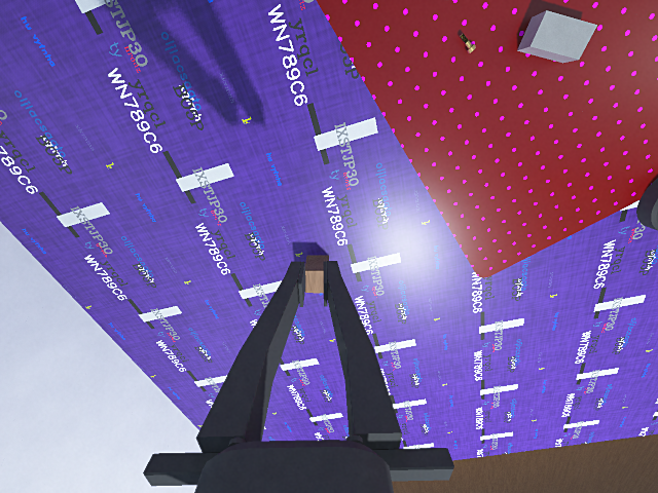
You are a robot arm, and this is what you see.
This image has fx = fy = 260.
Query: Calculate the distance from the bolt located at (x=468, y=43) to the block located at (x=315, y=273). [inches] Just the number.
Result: 11.6
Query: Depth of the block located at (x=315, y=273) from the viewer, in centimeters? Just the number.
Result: 33.5
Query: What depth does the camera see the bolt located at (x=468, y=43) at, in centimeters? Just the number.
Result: 25.1
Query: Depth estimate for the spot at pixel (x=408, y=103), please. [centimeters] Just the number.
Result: 28.0
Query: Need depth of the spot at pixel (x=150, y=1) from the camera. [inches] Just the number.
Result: 9.5
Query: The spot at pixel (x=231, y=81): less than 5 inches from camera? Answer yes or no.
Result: no
